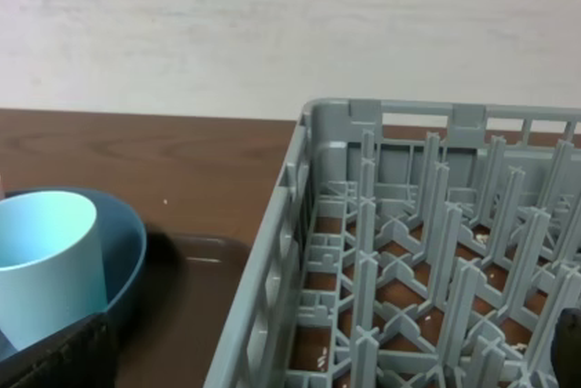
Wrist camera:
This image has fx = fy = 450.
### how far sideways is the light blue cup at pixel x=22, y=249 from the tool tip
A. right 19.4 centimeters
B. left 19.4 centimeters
B. left 19.4 centimeters

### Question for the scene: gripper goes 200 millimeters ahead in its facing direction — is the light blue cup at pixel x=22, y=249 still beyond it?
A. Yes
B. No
B. No

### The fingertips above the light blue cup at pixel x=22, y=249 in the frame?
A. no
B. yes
A. no

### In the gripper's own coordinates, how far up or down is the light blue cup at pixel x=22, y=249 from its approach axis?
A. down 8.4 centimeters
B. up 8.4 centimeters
A. down 8.4 centimeters

